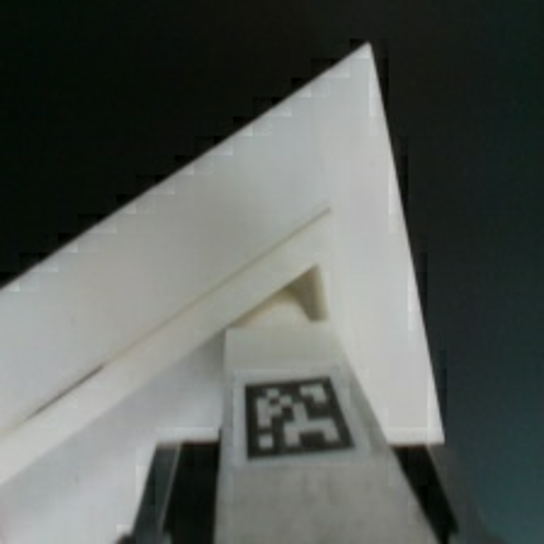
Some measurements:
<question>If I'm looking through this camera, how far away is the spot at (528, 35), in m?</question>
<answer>~0.142 meters</answer>
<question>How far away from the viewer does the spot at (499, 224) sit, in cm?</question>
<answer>~14.7 centimeters</answer>
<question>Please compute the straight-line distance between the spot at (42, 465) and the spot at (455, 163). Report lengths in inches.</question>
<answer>~6.3 inches</answer>
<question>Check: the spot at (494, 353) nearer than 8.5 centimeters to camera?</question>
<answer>No</answer>
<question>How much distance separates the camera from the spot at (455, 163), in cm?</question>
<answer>~14.3 centimeters</answer>
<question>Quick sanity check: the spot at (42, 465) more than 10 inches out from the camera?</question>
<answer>No</answer>
